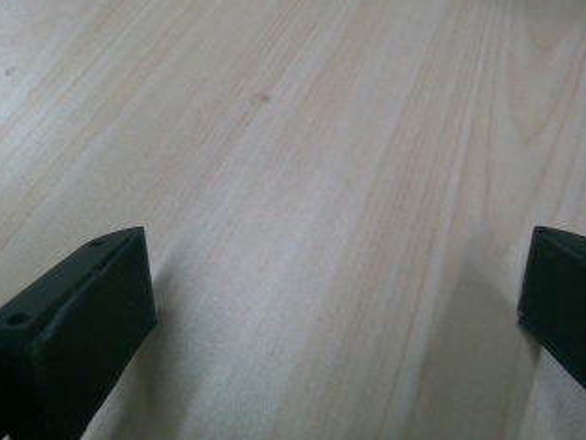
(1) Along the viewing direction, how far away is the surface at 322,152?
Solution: 12.0 centimeters
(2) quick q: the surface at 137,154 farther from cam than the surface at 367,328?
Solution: Yes
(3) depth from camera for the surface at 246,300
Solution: 10.0 centimeters
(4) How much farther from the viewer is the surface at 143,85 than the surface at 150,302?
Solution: 3.8 centimeters
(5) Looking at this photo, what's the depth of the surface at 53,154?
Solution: 12.0 centimeters
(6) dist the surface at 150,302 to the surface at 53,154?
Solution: 5.9 centimeters
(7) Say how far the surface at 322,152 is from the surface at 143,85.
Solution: 6.4 centimeters
